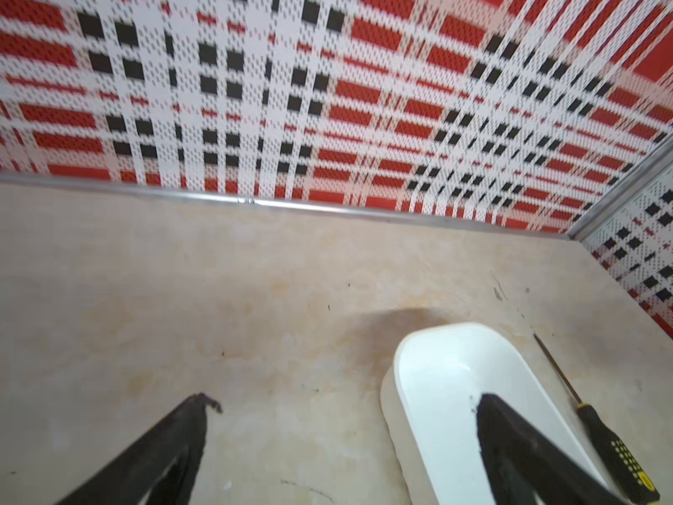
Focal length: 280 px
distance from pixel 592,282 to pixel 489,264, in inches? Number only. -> 9.9
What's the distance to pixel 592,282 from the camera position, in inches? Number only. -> 22.2
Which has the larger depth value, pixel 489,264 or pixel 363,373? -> pixel 489,264
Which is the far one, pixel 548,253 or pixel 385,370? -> pixel 548,253
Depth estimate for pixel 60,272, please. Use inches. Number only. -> 12.0
